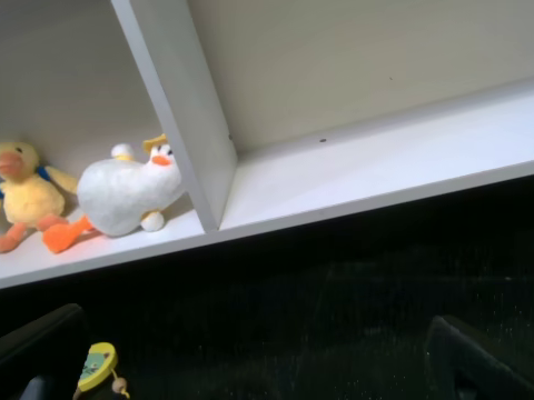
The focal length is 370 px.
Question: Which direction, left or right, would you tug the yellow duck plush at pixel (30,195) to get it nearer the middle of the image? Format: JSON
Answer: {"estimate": "right"}

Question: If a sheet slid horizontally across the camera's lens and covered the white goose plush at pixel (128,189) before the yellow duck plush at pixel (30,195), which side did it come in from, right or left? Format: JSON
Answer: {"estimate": "right"}

